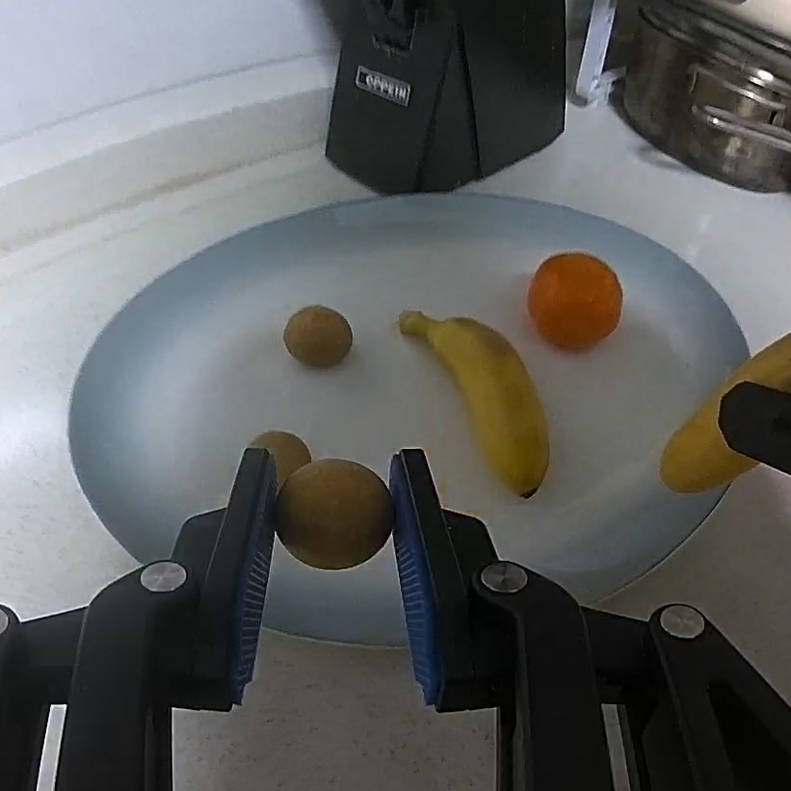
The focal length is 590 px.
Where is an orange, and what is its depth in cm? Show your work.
Location: (577, 294)
Opposite edges: (574, 252), (574, 351)
Apparent span = 351 − 252 = 99 px
Real span ≈ 4.5 cm
Depth = focal length × real span ÷ apparent span = 590 × 4.5 ÷ 99 = 26.8 cm
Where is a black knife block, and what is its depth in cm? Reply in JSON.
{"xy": [437, 107], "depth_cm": 30.7}
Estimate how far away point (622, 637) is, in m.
0.066
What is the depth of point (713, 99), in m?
0.368
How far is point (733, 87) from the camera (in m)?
0.356
